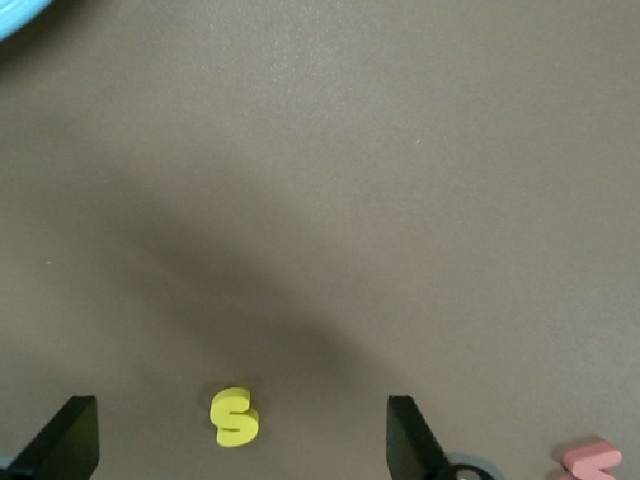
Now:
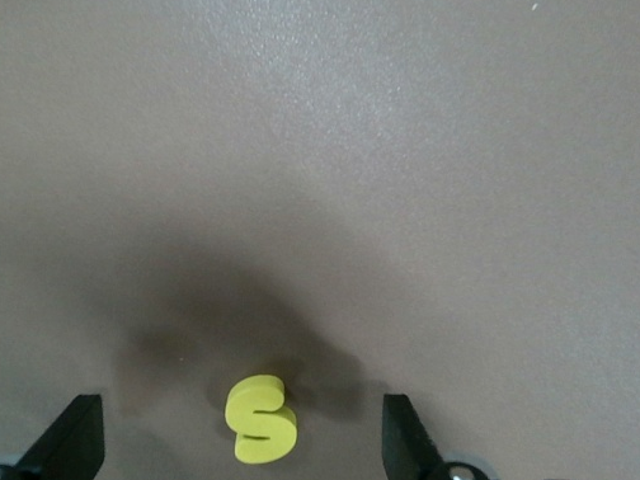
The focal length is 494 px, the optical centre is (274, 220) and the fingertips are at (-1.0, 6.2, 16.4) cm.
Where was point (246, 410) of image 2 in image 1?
[223, 412]
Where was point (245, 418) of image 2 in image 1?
[223, 417]
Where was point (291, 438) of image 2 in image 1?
[254, 430]
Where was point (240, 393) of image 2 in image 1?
[220, 401]
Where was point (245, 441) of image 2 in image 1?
[223, 432]
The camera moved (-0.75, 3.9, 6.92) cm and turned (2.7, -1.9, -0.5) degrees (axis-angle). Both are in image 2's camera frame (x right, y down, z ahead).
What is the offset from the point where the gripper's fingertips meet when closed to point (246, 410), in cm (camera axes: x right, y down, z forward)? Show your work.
Same point in image 1: (223, 412)
Lens distortion: small
With the camera's turn undone = (223, 412) rotated by (-2.7, 1.9, 0.5) degrees = (237, 438)
Disparity in y = 438 - 410 = 28 px
Pixels from centre = 438 - 220 = 218 px
Depth = (focal length * move down - pixels from centre * move ahead) / disparity = (494 * 3.9 - 218 * 6.92) / 28 = (1926.6 - 1508.56) / 28 = 418.04 / 28 = 14.9 cm
Right of the camera = (x - centre x) * depth / focal length = (246 - 274) * 14.9 / 494 = -0.8 cm
Down from the camera = (y - centre y) * depth / focal length = (410 - 220) * 14.9 / 494 = 5.7 cm
From the fingertips = (right, down, depth) - fingertips = (-0.8, 5.7, 14.9) - (-1.0, 6.2, 16.4) = (0.2, -0.5, -1.5) cm
Between the fingers? yes
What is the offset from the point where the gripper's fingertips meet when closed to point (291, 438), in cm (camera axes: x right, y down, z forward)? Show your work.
Same point in image 1: (254, 430)
Lens distortion: small
With the camera's turn undone = (254, 430) rotated by (-2.7, 1.9, 0.5) degrees = (268, 458)
Disparity in x = 268 - 291 = -23 px
Pixels from centre = 268 - 274 = -6 px
Depth = (focal length * move right - pixels from centre * move ahead) / disparity = (494 * (-0.75) - (-6) * 6.92) / (-23) = (-370.5 - (-41.52)) / (-23) = -328.98 / (-23) = 14.3 cm
Right of the camera = (x - centre x) * depth / focal length = (291 - 274) * 14.3 / 494 = 0.5 cm
Down from the camera = (y - centre y) * depth / focal length = (438 - 220) * 14.3 / 494 = 6.3 cm
From the fingertips = (right, down, depth) - fingertips = (0.5, 6.3, 14.3) - (-1.0, 6.2, 16.4) = (1.5, 0.1, -2.1) cm
Between the fingers? yes
